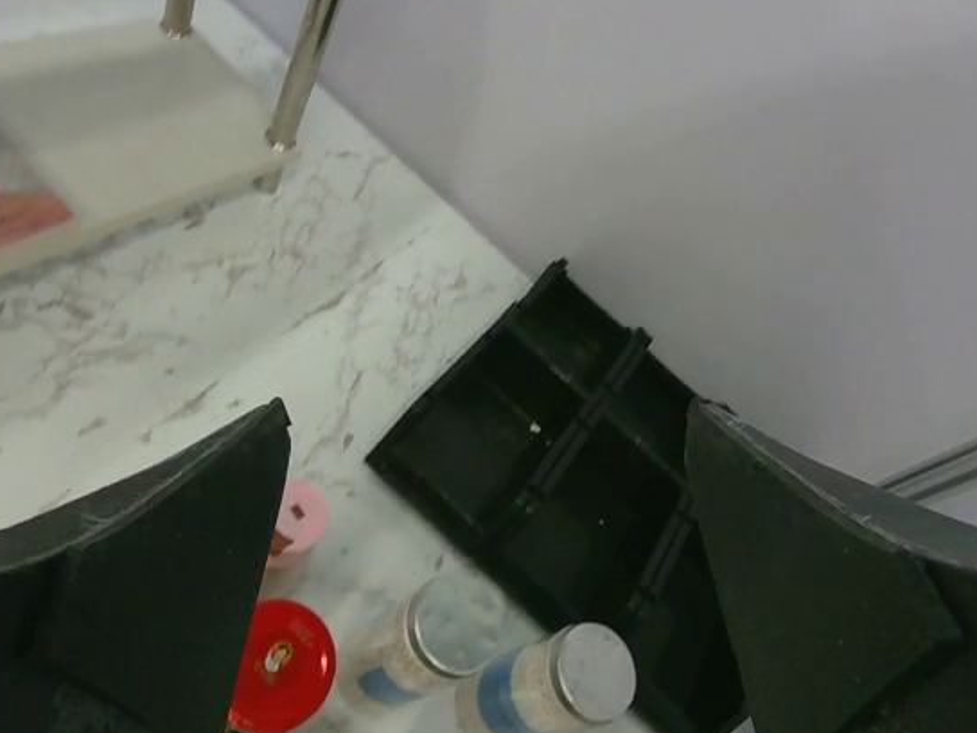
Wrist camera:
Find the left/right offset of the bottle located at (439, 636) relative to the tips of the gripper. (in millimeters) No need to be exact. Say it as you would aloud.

twenty-nine millimetres left

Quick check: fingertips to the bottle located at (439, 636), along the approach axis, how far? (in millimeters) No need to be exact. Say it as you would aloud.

forty-four millimetres

